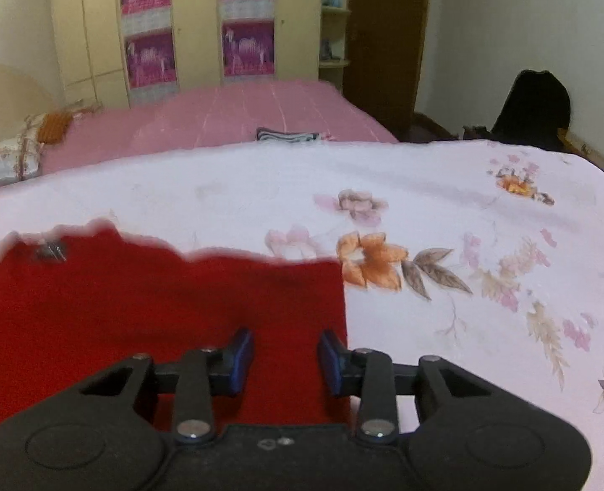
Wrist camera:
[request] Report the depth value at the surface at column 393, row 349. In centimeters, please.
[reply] Approximately 15.4 centimeters.
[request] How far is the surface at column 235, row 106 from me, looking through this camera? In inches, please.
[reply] 48.7 inches, roughly.
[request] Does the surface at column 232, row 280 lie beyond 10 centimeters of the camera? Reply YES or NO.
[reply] YES
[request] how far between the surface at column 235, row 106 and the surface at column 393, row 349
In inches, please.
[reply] Looks like 51.6 inches.
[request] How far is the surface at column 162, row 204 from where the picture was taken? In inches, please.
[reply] I'd estimate 9.7 inches.
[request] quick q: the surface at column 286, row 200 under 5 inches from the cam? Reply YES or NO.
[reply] NO
